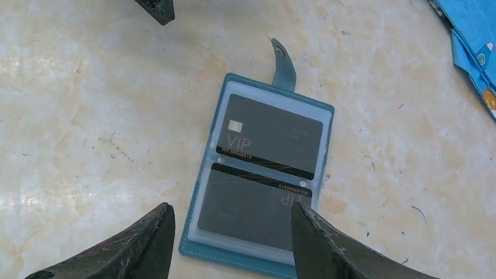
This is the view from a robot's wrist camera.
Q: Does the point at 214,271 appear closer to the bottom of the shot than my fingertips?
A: Yes.
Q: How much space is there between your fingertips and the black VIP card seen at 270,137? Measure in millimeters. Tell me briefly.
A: Around 149 millimeters to the black VIP card seen at 270,137.
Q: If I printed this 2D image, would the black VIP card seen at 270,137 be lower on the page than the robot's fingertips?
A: No.
